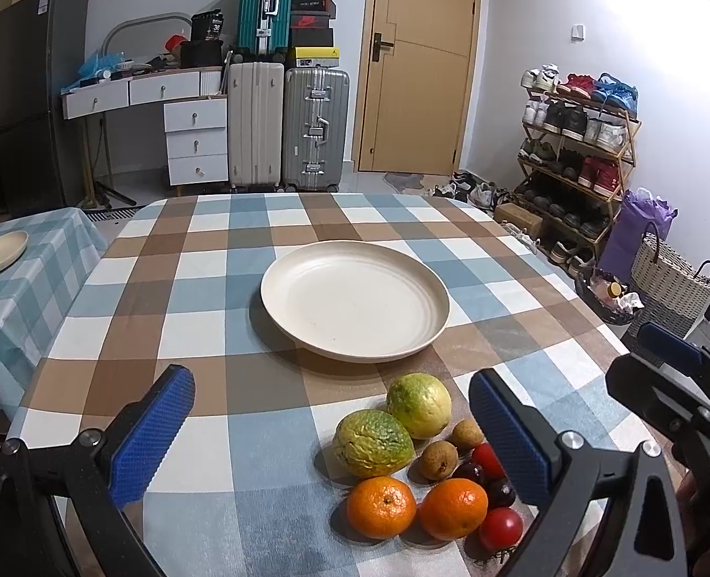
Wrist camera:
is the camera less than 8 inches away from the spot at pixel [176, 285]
no
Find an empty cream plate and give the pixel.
[356, 301]
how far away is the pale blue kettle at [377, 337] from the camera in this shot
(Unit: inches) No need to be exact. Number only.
not in view
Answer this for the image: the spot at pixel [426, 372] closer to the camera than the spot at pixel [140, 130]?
yes
